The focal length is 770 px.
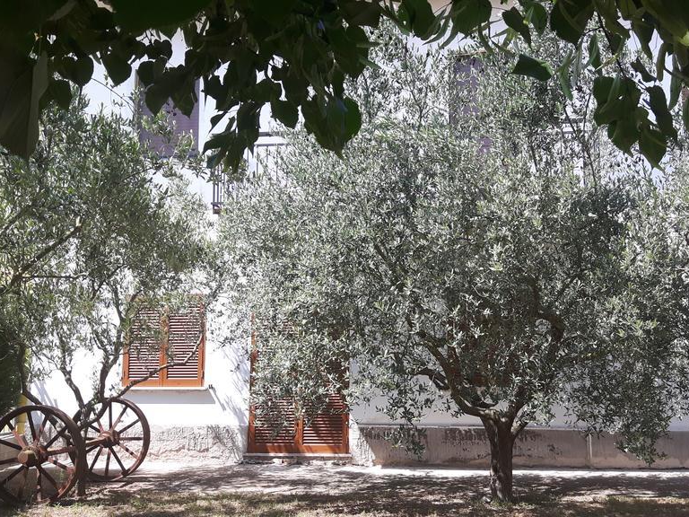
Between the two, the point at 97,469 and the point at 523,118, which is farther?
the point at 97,469

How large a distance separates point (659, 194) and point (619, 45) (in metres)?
5.23

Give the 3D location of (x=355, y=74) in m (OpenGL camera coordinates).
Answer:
(0.04, 0.57, -2.37)

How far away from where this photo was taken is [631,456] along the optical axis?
10.6 metres

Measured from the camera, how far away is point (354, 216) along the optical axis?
22.6 ft

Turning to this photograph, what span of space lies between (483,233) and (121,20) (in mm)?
5858

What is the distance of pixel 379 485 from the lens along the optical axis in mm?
9623

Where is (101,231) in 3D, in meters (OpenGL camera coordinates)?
(-2.26, 0.26, -7.29)

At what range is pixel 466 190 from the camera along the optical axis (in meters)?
6.55

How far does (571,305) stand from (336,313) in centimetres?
209

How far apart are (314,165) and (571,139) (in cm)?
249

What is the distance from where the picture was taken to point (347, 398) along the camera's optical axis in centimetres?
743

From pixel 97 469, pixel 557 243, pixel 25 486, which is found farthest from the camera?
pixel 97 469

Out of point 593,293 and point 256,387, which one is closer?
point 593,293

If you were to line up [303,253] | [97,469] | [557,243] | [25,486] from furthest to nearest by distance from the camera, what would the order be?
[97,469]
[25,486]
[303,253]
[557,243]

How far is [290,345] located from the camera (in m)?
7.93

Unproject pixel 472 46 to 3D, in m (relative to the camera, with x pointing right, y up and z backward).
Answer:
(1.24, 2.05, -7.37)

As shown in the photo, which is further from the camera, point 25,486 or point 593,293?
point 25,486

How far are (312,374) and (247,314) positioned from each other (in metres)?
2.62

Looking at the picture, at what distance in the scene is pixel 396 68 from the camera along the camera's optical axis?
7.70m

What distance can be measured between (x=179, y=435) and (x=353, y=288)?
240 inches

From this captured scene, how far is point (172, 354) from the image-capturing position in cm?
1067

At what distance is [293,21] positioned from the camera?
222 cm
